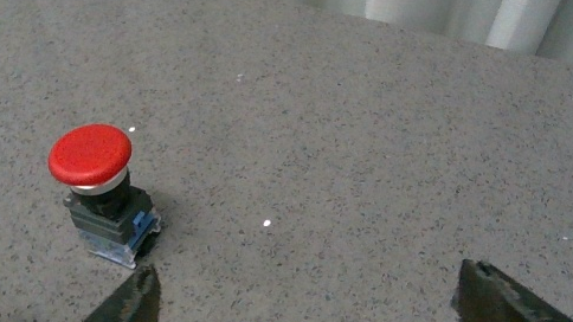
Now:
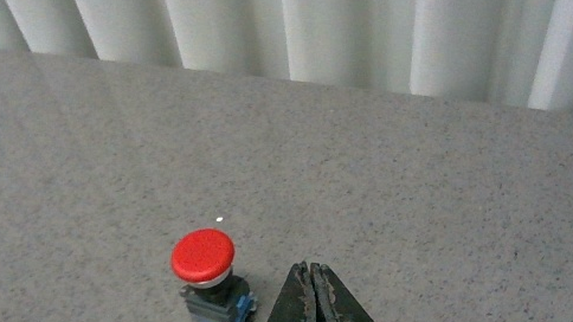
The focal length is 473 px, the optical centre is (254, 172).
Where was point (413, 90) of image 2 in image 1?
[368, 14]
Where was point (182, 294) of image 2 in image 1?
[67, 203]
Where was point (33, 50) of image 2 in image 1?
out of view
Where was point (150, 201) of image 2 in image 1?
[53, 103]
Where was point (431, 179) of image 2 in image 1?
[376, 107]
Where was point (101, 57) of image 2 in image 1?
out of view
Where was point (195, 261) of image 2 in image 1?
[79, 159]
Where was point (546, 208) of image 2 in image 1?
[493, 148]
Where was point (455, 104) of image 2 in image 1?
[410, 33]
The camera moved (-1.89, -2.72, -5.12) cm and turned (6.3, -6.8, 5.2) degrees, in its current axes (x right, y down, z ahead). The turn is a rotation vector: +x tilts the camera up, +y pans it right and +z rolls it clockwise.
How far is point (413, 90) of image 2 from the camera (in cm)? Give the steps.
Same point in image 1: (368, 14)
Lens distortion: small
Without the rotation = (368, 14) rotated by (-6.3, 6.8, -5.2) degrees = (412, 54)
Shift in y = 54 − 90 = -36 px
Pixels from centre = 54 − 172 = -118 px
Depth = (focal length × move down − pixels from centre × move ahead) / shift = (473 × (-2.72) − (-118) × (-5.12)) / (-36) = (-1286.56 − 604.16) / (-36) = -1890.72 / (-36) = 52.5 cm
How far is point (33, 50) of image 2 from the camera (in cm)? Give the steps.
Same point in image 1: out of view, so can't triangulate
Estimated depth ≈ 74.0 cm
